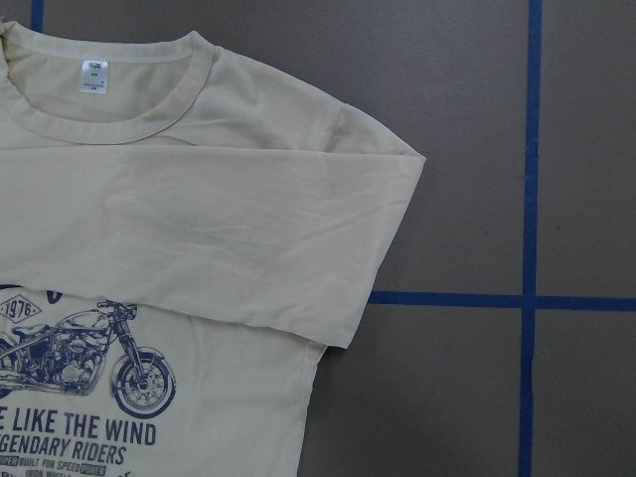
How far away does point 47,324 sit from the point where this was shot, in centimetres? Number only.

36.1

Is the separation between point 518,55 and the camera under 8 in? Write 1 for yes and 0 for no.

0

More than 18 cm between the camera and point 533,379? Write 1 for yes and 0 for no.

1

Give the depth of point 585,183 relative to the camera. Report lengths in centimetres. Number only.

35.1

